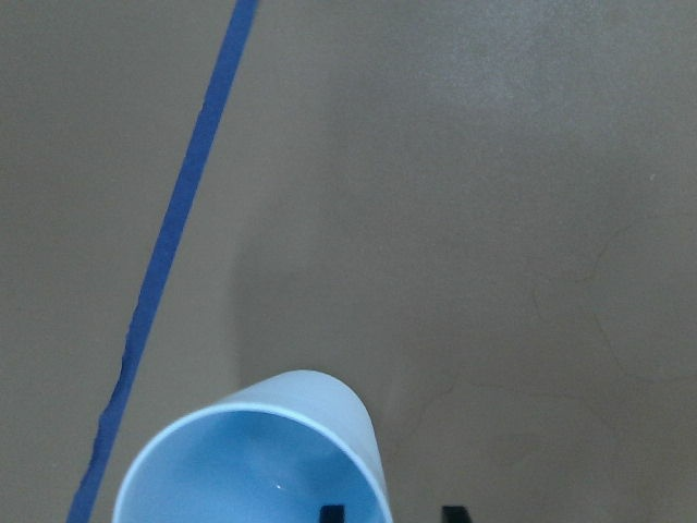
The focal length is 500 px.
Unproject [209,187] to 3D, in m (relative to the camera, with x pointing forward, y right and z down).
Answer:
(0.217, -0.060, -0.031)

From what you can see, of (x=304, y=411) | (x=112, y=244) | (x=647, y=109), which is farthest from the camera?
(x=112, y=244)

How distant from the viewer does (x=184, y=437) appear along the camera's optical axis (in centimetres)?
15.8

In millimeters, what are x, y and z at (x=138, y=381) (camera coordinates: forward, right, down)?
(222, -93, 54)

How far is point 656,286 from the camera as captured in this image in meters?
0.201

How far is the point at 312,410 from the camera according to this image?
0.155m

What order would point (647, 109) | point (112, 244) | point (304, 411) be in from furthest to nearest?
point (112, 244) → point (647, 109) → point (304, 411)

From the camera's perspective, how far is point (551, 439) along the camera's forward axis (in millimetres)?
206

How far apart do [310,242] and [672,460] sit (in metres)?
0.172

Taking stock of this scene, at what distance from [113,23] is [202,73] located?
0.046 metres

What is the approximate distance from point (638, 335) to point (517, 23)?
0.136 metres

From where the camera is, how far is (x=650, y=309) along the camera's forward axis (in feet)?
0.662

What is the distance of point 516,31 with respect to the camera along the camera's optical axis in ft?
0.672

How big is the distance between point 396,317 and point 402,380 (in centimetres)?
2.7

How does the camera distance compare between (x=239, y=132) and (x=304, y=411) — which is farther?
(x=239, y=132)

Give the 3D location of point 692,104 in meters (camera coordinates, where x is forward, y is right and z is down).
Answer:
(0.199, 0.137, -0.062)

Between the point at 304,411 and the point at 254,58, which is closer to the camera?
the point at 304,411

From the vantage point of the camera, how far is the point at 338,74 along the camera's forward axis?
8.33 inches

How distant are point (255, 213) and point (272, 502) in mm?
120

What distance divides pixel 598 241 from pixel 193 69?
0.606ft

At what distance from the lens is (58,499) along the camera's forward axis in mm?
226

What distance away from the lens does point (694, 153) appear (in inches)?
7.85

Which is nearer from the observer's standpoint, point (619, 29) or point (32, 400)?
point (619, 29)
